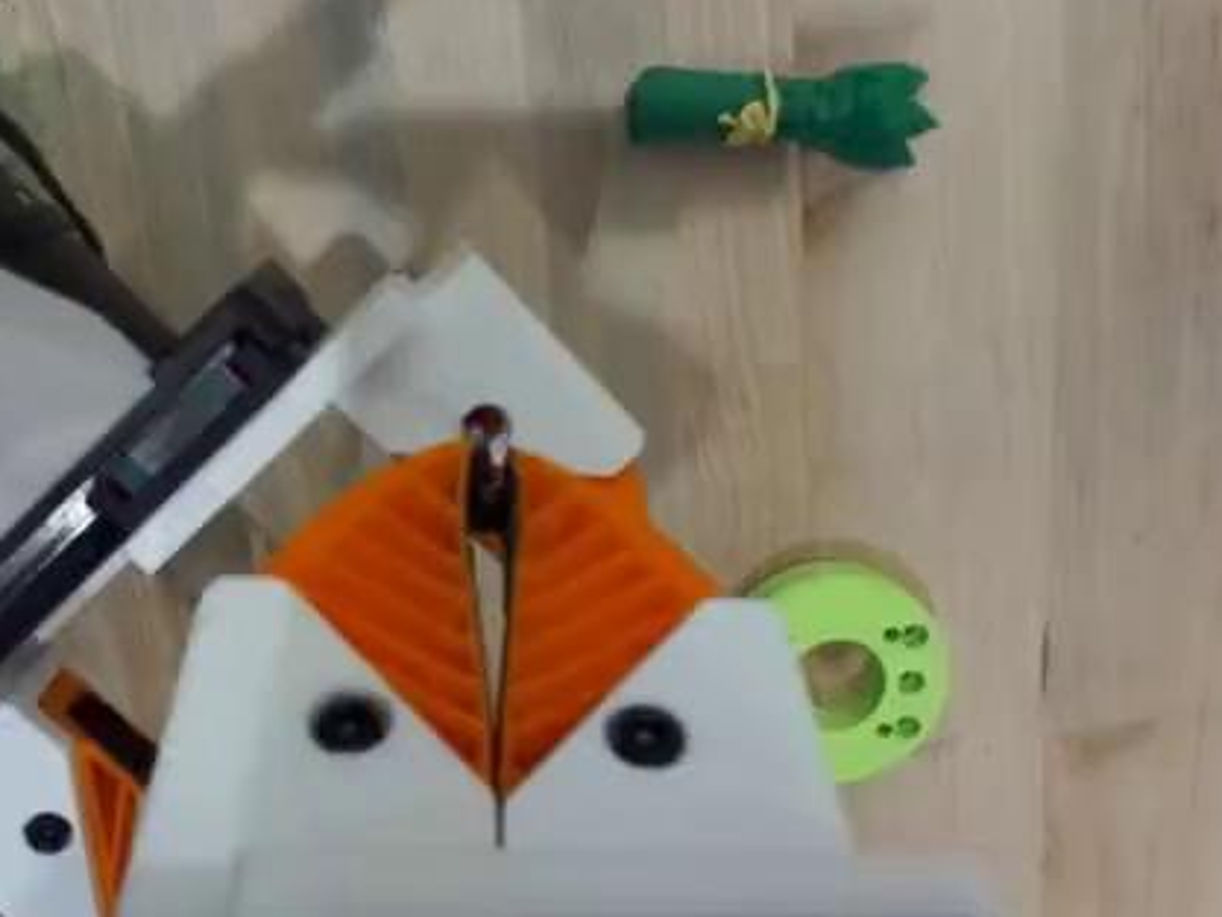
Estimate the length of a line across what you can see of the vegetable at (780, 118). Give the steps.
Actual size: about 9.8 cm
Edges: (625, 120), (936, 116)
Size in pixels = sqrt((936 - 625)^2 + (120 - 116)^2) = 311 px
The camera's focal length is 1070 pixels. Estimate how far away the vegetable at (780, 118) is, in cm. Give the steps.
Depth = focal length * actual size / size in pixels = 1070 * 9.8 / 311 = 33.7 cm
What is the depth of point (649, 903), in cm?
10.0
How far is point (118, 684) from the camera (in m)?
0.422
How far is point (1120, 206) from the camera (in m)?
0.377
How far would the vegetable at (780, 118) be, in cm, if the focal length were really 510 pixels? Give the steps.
Depth = focal length * actual size / size in pixels = 510 * 9.8 / 311 = 16.1 cm
